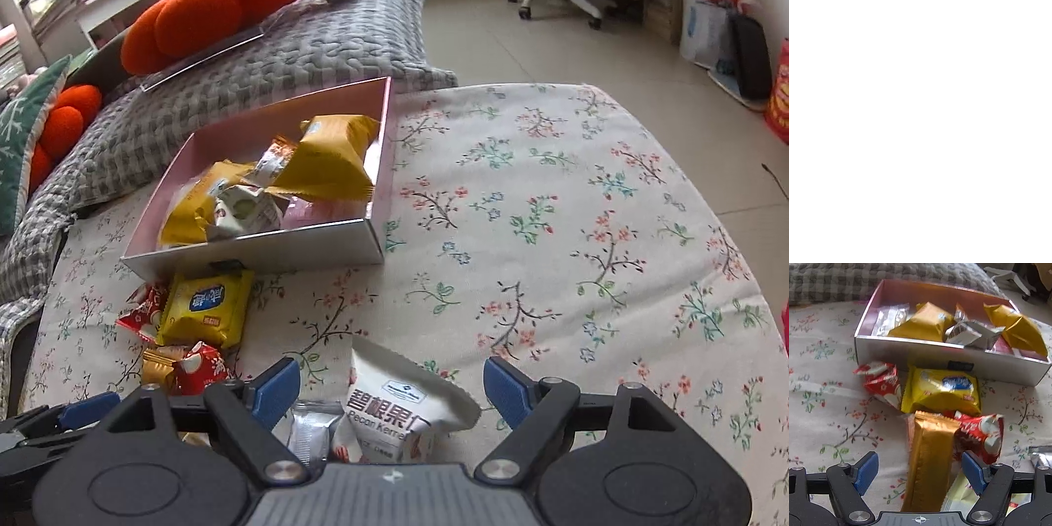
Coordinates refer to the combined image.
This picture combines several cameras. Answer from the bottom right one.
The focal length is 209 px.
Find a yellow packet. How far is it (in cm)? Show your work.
Position in the image: (943, 390)
Opposite edges: (905, 389), (979, 393)
Size in pixels = sqrt((979 - 905)^2 + (393 - 389)^2) = 74 px
Real size: about 8.1 cm
Depth = focal length * real size / size in pixels = 209 * 8.1 / 74 = 22.9 cm
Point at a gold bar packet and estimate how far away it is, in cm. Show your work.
Position in the image: (932, 463)
Opposite edges: (908, 460), (951, 467)
Size in pixels = sqrt((951 - 908)^2 + (467 - 460)^2) = 44 px
Real size: about 3.6 cm
Depth = focal length * real size / size in pixels = 209 * 3.6 / 44 = 17.1 cm
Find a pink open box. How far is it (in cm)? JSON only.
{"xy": [948, 351], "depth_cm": 22.8}
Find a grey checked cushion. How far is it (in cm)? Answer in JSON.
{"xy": [854, 268], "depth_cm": 32.3}
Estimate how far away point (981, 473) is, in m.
0.098
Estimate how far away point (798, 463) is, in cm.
16.7
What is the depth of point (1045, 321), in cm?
129.5
